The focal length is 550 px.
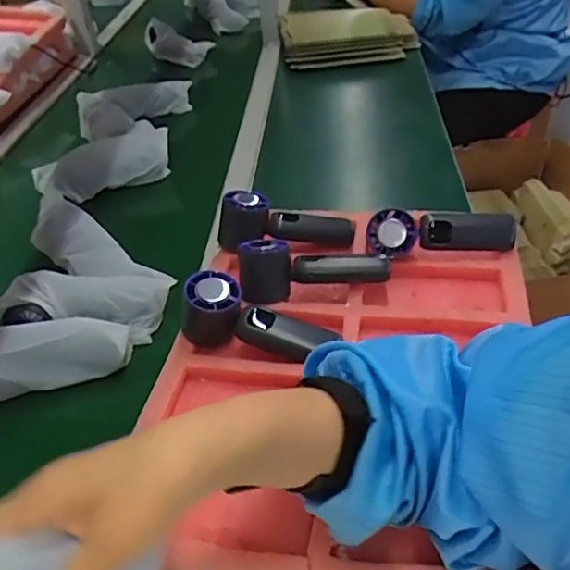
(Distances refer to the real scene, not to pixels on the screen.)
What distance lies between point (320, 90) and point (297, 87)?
0.156 feet

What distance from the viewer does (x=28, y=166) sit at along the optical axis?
1.067m

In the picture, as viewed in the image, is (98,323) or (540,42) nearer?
(98,323)

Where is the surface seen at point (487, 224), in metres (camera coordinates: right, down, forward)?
(0.213, -0.064, 0.582)

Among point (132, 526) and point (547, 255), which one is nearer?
point (132, 526)

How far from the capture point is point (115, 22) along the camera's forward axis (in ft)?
4.478

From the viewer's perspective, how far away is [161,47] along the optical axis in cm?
118.8

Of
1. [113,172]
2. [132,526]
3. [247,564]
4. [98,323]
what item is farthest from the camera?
[113,172]

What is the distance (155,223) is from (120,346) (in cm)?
37.2

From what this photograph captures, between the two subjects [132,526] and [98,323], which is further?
[98,323]

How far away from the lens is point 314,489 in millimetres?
339

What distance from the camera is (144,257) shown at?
0.847m

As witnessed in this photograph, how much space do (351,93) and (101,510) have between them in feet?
3.277

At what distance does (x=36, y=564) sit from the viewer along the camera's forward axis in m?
0.244

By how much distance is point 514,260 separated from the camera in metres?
0.574

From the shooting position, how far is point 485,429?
11.90 inches

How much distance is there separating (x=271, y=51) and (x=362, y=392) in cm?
100.8

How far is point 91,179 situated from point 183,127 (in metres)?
0.297

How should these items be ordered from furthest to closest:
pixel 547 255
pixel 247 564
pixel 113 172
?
pixel 547 255 → pixel 113 172 → pixel 247 564

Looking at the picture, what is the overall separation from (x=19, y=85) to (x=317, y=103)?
1.891 feet

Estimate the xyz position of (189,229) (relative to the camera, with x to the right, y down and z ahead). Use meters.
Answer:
(-0.158, -0.092, 0.911)

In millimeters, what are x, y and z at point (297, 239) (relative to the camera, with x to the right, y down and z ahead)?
(14, -52, 631)

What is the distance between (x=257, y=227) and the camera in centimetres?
62.5
